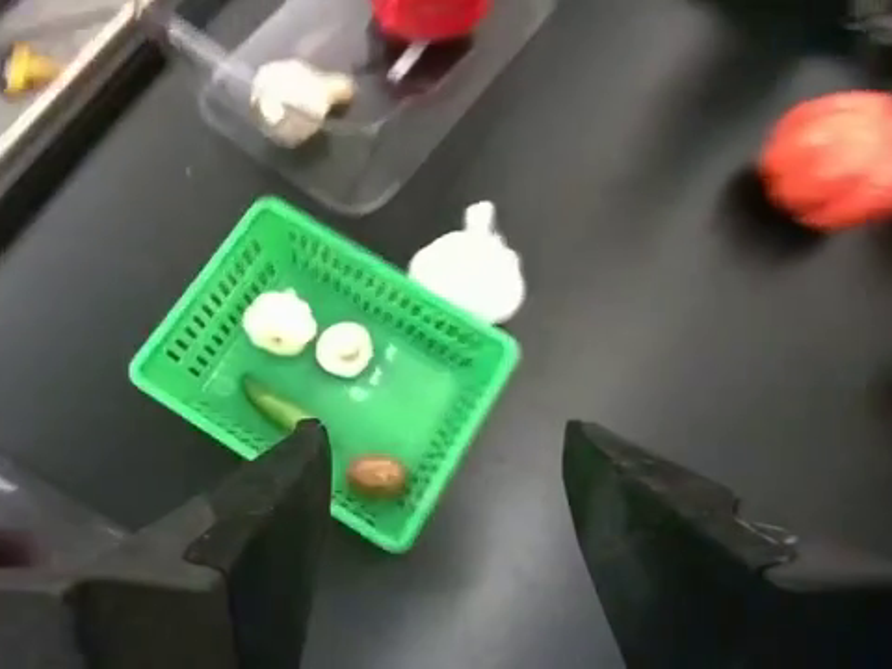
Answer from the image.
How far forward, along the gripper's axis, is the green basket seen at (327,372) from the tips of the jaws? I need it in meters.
0.215
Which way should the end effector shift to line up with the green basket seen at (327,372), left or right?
left
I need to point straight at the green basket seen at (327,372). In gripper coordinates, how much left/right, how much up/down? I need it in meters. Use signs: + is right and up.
(-0.049, -0.077)
